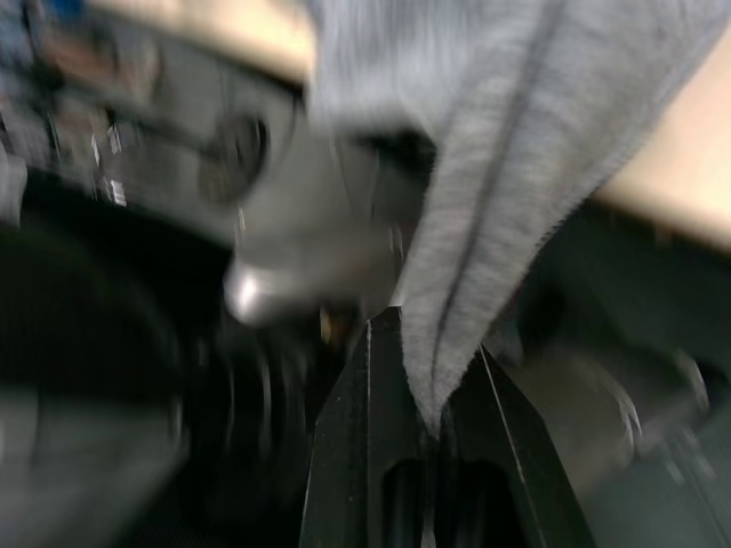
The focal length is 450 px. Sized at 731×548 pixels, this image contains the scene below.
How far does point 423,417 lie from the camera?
0.064 metres

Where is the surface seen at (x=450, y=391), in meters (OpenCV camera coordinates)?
(0.013, 0.017, 0.066)

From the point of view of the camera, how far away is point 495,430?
62 millimetres

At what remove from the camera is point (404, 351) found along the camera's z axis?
0.225ft

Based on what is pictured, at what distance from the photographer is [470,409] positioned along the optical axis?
0.064 metres

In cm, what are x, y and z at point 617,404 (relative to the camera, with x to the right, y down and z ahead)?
(18.4, 9.4, 31.9)

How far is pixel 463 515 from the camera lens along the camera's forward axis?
61 mm

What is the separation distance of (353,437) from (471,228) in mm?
34

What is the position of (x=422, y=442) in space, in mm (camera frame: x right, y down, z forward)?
(9, 23, 61)

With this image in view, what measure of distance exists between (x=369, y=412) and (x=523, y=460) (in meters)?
0.021

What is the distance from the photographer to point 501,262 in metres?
0.067

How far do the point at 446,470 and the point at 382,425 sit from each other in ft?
0.037

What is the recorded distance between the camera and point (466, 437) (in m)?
0.061

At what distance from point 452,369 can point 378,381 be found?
1.1 cm

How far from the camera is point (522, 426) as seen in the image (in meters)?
0.065

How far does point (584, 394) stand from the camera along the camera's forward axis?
1.034 feet
